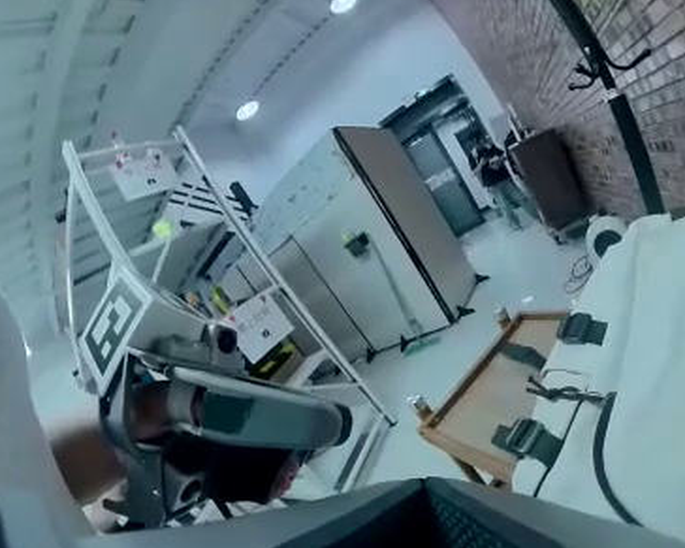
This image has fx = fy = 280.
- distance from camera to the spot at (x=315, y=219): 249 centimeters
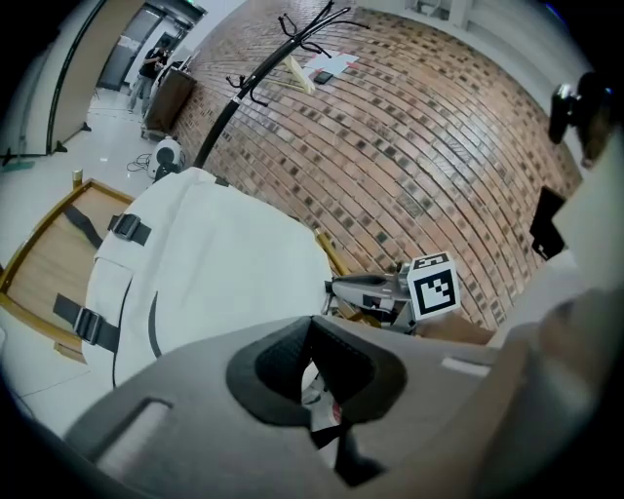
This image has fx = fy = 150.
- distance from camera to the spot at (x=193, y=269): 14 centimeters
